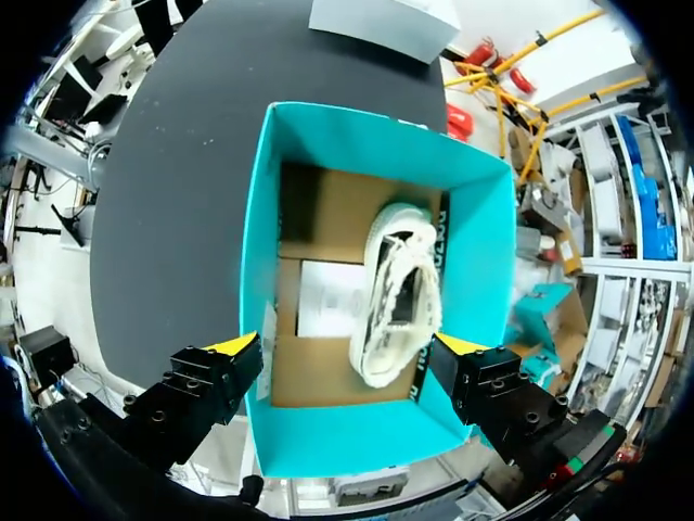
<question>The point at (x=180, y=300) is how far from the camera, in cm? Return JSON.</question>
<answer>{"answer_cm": 28.2}</answer>
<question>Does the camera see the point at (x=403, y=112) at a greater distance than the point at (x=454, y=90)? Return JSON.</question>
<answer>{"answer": false}</answer>
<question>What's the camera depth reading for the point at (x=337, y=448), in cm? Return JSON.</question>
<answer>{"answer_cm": 23.3}</answer>
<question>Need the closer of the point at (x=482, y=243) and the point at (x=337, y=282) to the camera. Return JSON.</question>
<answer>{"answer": "point at (x=482, y=243)"}</answer>
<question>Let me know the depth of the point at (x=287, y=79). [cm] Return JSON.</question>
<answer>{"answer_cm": 30.7}</answer>
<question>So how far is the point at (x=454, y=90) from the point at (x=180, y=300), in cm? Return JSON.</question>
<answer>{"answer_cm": 194.1}</answer>
